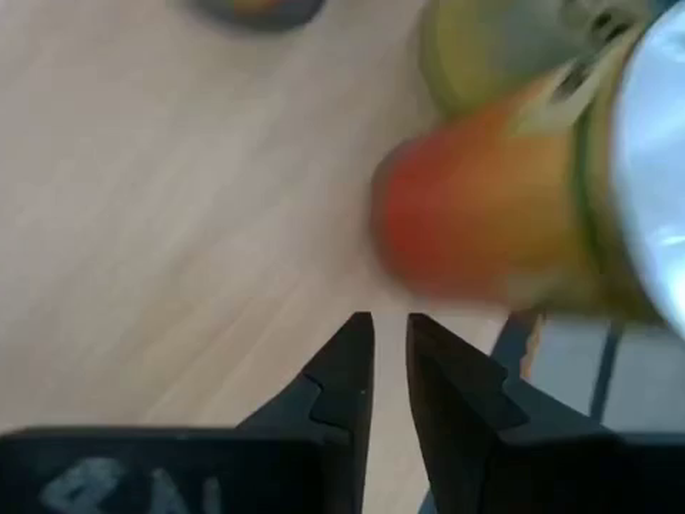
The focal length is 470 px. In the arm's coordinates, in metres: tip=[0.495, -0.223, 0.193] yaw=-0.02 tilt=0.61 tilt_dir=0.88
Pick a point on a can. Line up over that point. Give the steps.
Can: pixel (597, 200)
Spot straight below the gripper: (319, 327)
Offset right in the image ≈ 0.022 m
Offset up in the image ≈ 0.027 m
Image right, in the arm's axes = (cos(yaw), sin(yaw)) = (cos(-0.02), sin(-0.02)) = (1.000, -0.020)
Image up, in the arm's axes = (-sin(yaw), cos(yaw)) = (0.020, 1.000)
Move = offset right × image right + offset up × image up = 0.022 × (1.000, -0.020) + 0.027 × (0.020, 1.000) = (0.023, 0.027) m
New position = tip + move = (0.495, -0.223) + (0.023, 0.027) = (0.518, -0.196) m
Length of the move = √(0.023² + 0.027²) = 0.035 m
Already lined up (within 0.02 m)? 0.035 ≥ 0.02, so no
